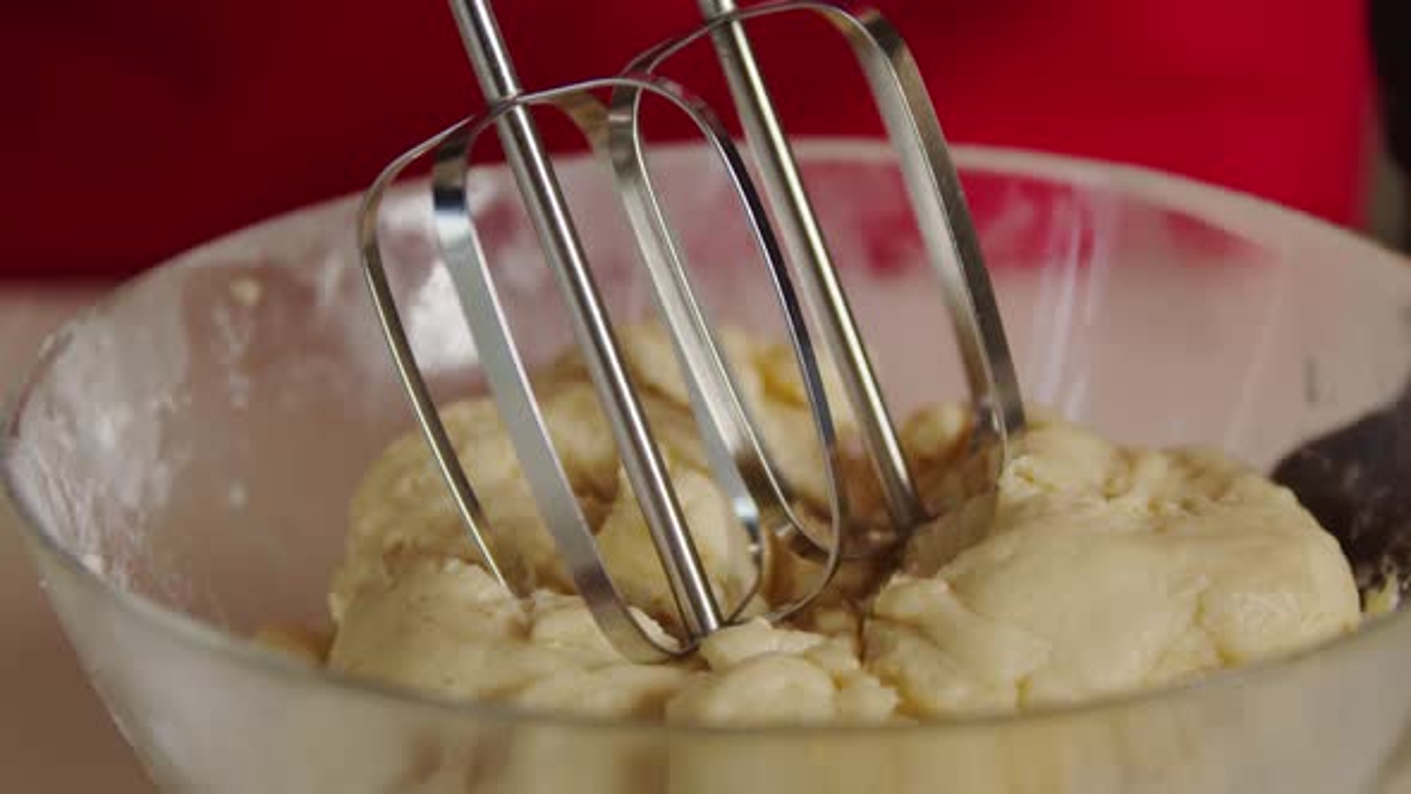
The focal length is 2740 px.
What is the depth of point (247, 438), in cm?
54.7
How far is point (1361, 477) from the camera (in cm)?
50.4
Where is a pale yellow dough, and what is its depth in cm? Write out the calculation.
Pixel: (881, 634)
Endpoints: (343, 570), (1347, 577)
Size in pixels = sqrt((1347 - 343)^2 + (577 - 570)^2) = 1004 px
True size ≈ 16.0 cm
Depth = focal length * true size / size in pixels = 2740 * 16.0 / 1004 = 43.7 cm
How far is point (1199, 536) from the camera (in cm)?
44.3
